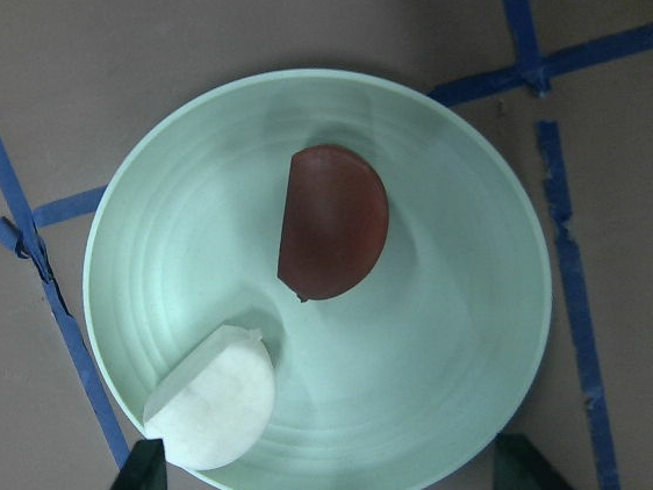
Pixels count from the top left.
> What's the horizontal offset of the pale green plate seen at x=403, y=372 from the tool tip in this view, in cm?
Right by 4.4 cm.
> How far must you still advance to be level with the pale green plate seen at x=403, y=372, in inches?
About 3.9 in.
